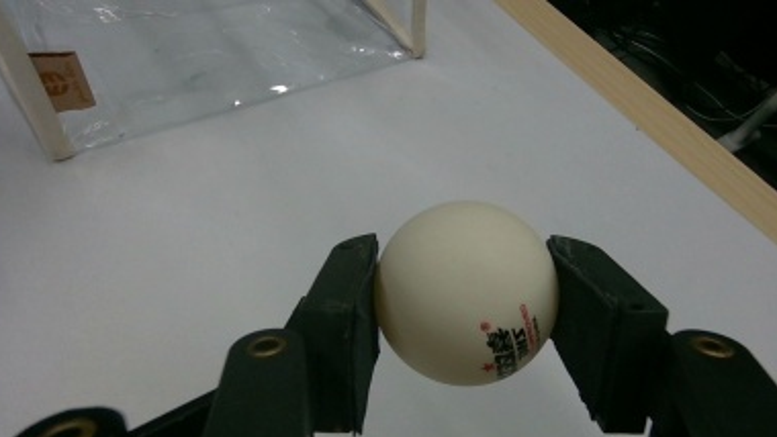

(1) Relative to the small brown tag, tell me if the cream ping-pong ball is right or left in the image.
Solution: Right.
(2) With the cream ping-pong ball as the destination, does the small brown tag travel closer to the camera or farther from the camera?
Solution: Closer.
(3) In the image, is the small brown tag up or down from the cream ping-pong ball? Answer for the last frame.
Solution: Up.
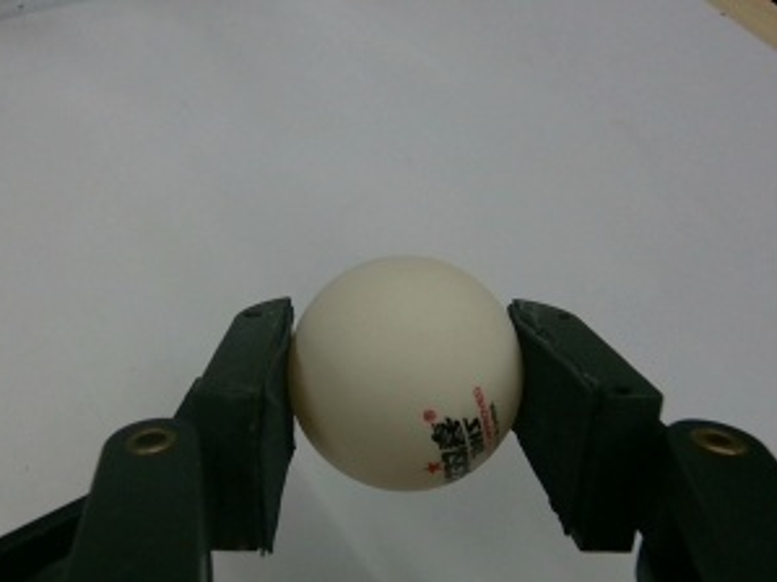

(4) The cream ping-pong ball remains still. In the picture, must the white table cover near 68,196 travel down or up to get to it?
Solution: Down.
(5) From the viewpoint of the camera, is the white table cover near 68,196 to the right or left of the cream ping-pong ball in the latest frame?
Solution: Left.
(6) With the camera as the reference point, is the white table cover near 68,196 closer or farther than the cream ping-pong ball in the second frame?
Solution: Farther.
